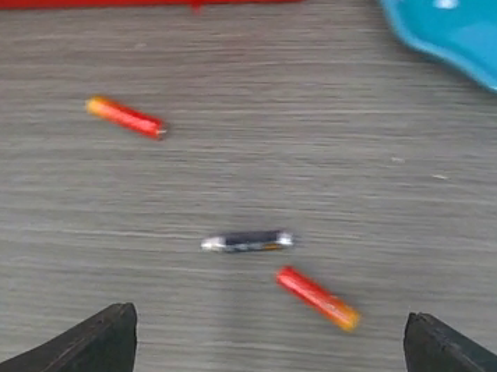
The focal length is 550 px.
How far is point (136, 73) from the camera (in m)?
0.29
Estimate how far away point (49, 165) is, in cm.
29.4
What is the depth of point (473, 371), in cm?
9.9
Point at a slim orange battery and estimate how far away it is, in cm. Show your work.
Location: (309, 291)
Endpoints: (279, 270), (356, 325)
Span in the image = sqrt((356 - 279)**2 + (325 - 270)**2) = 95 px
Actual span ~ 4.4 cm
Distance = focal length * actual span / span in the image = 550 * 4.4 / 95 = 25.5 cm
